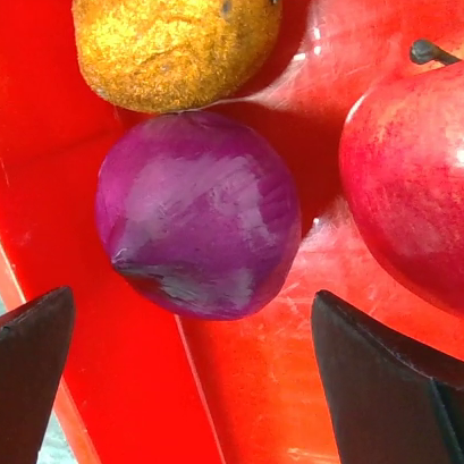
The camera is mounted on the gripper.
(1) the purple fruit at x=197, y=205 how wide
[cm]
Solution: It measures about 6.6 centimeters.
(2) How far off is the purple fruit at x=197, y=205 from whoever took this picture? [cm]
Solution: The camera is 13.2 centimeters from the purple fruit at x=197, y=205.
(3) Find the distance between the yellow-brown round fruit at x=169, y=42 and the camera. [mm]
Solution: The yellow-brown round fruit at x=169, y=42 sits about 126 millimeters away.
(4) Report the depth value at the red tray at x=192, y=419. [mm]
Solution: Roughly 235 millimeters from the viewpoint.
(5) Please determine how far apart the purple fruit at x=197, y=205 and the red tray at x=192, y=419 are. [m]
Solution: Estimated: 0.146 meters.
